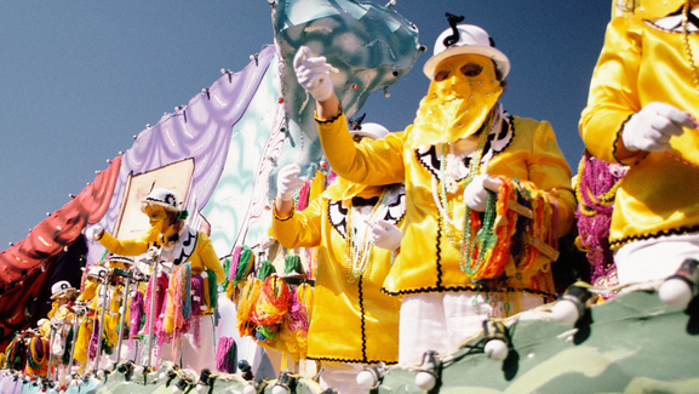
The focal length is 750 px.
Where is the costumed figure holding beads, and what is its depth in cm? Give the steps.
Pixel: (458, 192)
Endpoints: (448, 16), (491, 317)
Size in pixels = √((491 - 448)² + (317 - 16)²) = 304 px
True size ≈ 99.3 cm
Distance = focal length × true size / size in pixels = 750 × 99.3 / 304 = 245.0 cm
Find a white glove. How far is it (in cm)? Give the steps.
Pixel: (654, 127)
Endpoints: (623, 140), (689, 114)
Size in pixels = √((689 - 623)² + (140 - 114)²) = 71 px
True size ≈ 15.5 cm
Distance = focal length × true size / size in pixels = 750 × 15.5 / 71 = 163.7 cm
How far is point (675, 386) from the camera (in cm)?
140.5
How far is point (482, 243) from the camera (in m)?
2.213
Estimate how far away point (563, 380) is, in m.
1.572
